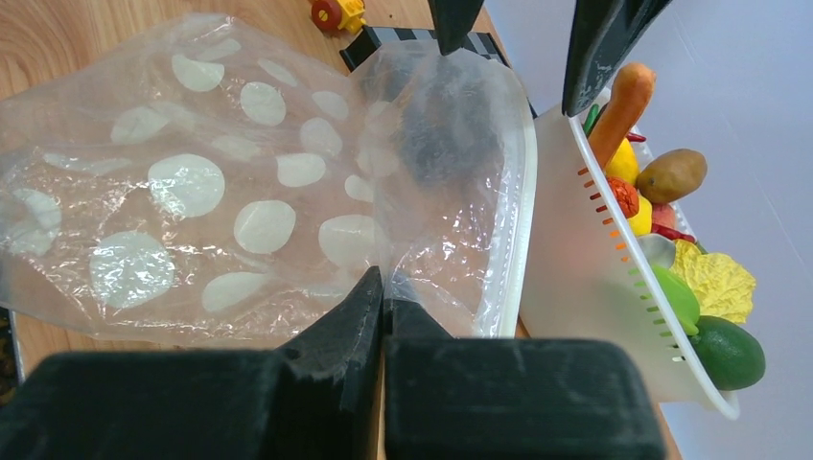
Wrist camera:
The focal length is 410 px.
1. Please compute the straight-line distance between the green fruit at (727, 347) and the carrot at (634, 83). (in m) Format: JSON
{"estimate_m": 0.250}
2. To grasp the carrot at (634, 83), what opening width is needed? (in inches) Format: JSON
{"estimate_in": 0.9}
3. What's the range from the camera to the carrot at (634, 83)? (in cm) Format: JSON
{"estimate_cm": 30.3}
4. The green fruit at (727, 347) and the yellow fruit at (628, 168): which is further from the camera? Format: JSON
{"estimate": "yellow fruit"}
